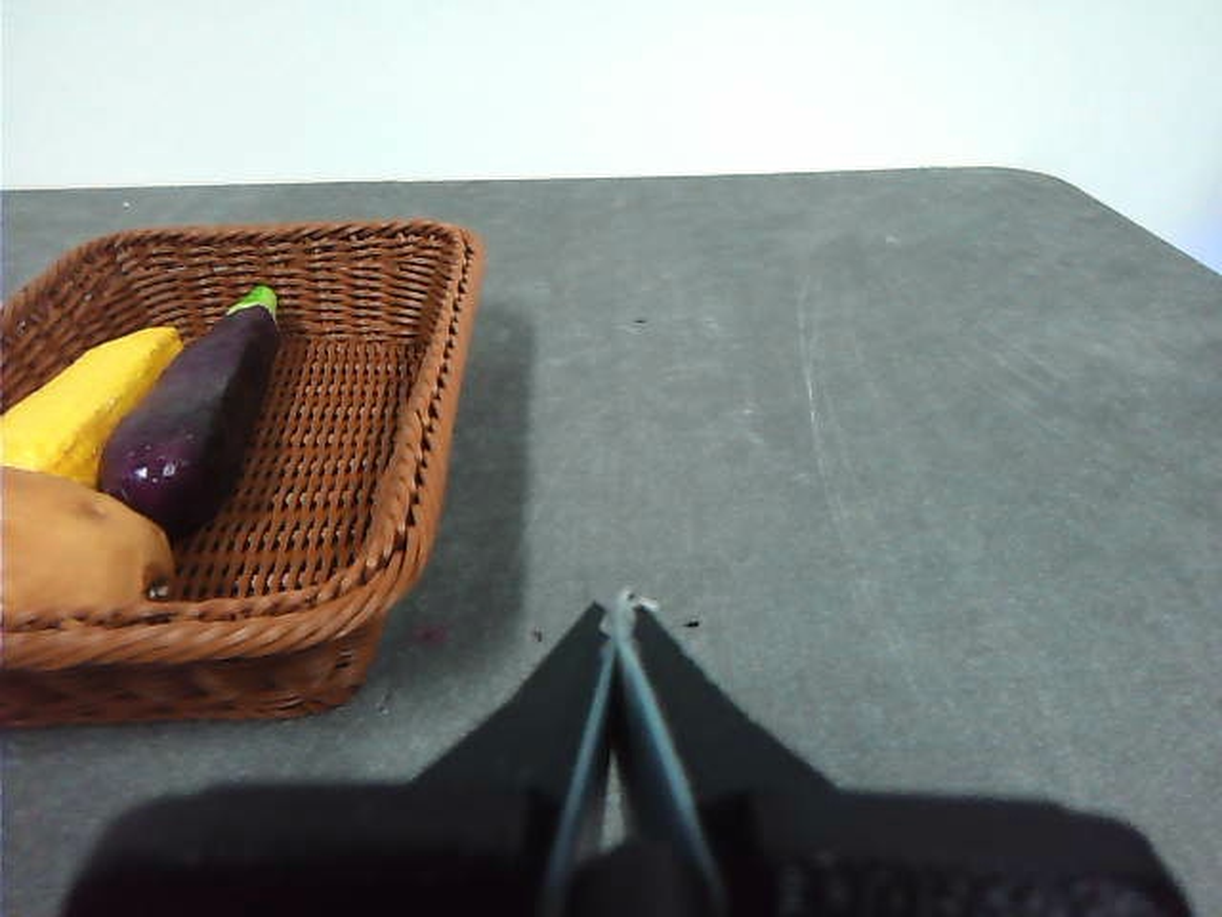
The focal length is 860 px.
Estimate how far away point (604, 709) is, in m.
0.10
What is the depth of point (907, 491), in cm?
35.7
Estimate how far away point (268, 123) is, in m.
0.66
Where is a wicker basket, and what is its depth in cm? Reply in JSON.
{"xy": [270, 625], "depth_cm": 21.5}
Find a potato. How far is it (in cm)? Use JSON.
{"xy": [79, 549], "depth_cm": 23.5}
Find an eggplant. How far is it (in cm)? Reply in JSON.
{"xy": [172, 457], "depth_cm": 28.6}
